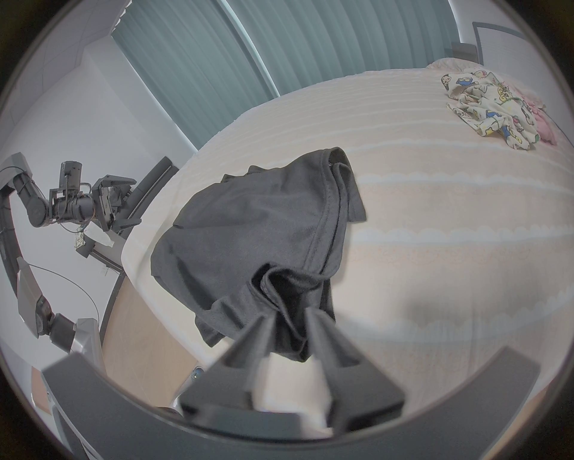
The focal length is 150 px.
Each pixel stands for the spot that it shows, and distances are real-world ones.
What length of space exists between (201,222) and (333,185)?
217 millimetres

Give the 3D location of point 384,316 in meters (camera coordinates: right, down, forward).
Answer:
(0.068, 0.060, 0.088)

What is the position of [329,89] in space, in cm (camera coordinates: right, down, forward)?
(20.1, -65.6, 55.4)

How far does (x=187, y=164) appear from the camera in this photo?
0.75 meters

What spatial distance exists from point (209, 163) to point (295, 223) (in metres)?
0.51

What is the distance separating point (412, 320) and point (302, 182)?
181mm

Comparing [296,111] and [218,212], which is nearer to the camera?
[218,212]

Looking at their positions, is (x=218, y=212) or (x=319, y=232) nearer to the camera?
(x=319, y=232)

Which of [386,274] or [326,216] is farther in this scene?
[326,216]

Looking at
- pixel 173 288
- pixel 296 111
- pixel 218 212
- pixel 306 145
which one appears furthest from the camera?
pixel 296 111

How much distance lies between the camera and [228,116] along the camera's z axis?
1550mm

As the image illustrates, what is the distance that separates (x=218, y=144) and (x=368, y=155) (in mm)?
722

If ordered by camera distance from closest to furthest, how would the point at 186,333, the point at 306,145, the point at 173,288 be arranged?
the point at 186,333, the point at 173,288, the point at 306,145

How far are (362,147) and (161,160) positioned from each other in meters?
2.48

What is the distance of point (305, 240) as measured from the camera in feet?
0.52

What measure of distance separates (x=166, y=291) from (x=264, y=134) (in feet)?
1.54

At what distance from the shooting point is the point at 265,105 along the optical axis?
0.93m

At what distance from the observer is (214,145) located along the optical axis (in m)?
0.71

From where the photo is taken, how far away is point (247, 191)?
0.774 ft

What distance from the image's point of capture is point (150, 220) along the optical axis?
0.48 meters

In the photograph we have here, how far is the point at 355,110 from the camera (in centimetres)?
29.8

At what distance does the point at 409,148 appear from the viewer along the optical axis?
0.16 meters

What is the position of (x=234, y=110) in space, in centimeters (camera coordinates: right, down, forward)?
(-60.2, -139.0, 147.0)
